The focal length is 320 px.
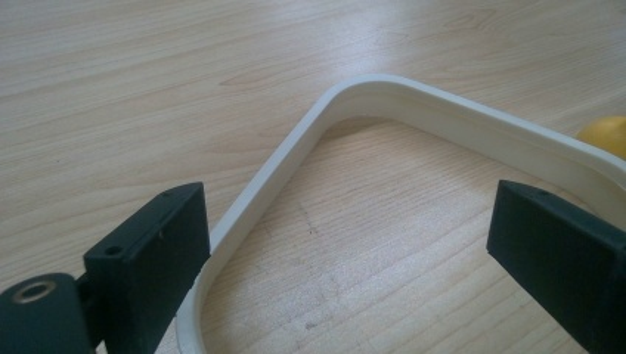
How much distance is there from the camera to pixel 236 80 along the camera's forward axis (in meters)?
0.224

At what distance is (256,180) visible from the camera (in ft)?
0.458

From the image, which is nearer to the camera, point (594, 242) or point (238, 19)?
point (594, 242)

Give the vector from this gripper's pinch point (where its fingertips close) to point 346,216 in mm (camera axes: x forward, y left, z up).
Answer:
(55, -7, -13)

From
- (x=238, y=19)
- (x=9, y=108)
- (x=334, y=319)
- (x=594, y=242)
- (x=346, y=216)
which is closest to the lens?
(x=594, y=242)

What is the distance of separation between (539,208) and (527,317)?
0.316 feet

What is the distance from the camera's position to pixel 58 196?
0.550 feet

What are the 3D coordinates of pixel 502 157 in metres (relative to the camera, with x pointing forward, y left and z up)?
(0.189, -0.112, 0.012)

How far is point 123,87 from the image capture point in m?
0.215

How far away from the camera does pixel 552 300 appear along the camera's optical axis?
74 mm

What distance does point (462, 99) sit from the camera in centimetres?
17.6

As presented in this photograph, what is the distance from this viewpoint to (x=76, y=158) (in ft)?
0.597

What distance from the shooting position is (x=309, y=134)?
0.537 feet

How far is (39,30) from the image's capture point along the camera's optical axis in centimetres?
24.7

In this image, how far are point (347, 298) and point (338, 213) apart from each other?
0.043 m

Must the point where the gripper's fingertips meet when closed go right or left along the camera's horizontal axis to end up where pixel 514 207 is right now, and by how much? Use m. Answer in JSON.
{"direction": "right", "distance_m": 0.044}

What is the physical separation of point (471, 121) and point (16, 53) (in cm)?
31.3

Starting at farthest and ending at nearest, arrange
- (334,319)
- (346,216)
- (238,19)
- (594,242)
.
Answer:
(238,19) > (346,216) > (334,319) > (594,242)

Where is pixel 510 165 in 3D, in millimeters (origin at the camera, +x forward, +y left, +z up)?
(191, -117, 7)

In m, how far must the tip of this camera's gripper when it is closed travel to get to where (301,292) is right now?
0.058

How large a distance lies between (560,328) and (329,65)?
202mm

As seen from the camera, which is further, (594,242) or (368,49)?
(368,49)

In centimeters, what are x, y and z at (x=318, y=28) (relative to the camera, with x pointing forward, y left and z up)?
(26.2, -0.3, 12.2)

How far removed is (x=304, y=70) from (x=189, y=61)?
84 mm

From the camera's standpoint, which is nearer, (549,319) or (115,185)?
(549,319)

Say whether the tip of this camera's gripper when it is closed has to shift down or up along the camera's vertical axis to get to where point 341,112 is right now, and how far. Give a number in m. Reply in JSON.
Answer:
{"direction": "up", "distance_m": 0.048}
